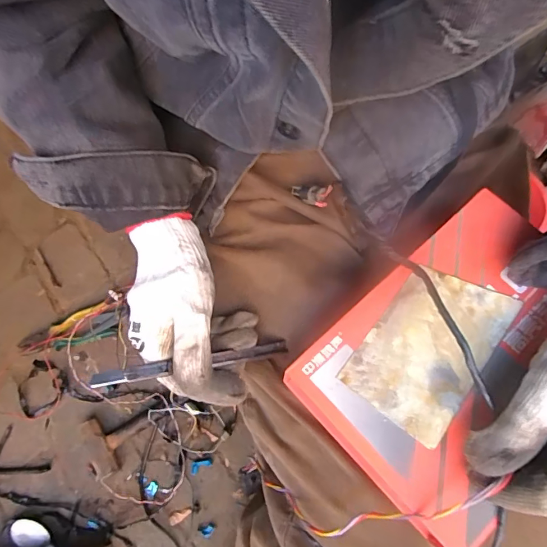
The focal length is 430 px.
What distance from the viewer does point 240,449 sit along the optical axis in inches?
29.14

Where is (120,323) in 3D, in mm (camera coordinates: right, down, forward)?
(-291, 99, 815)

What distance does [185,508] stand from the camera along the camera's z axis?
2.316ft

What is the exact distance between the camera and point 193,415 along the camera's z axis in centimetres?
74.1

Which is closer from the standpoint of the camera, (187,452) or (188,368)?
(188,368)

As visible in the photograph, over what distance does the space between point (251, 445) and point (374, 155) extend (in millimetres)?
571

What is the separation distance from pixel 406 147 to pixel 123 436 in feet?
2.15

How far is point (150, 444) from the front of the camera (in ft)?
2.45

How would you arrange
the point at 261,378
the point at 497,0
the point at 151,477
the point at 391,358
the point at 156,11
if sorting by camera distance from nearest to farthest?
1. the point at 497,0
2. the point at 156,11
3. the point at 391,358
4. the point at 261,378
5. the point at 151,477

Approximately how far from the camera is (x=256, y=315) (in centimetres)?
35.4

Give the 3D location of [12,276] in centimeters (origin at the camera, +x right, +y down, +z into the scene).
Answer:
(-53.5, 0.9, 88.2)

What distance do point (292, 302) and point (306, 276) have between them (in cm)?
2.6

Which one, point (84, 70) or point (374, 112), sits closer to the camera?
point (84, 70)

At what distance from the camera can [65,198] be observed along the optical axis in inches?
12.66

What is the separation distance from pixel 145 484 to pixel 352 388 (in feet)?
1.96

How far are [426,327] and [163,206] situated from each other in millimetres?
203

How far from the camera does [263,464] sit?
15.48 inches

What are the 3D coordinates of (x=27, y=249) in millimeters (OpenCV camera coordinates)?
(-520, -47, 911)

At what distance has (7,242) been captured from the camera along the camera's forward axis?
0.92m

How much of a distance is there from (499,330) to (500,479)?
0.329ft

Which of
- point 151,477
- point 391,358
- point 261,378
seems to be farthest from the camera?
point 151,477

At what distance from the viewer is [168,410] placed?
0.74 meters
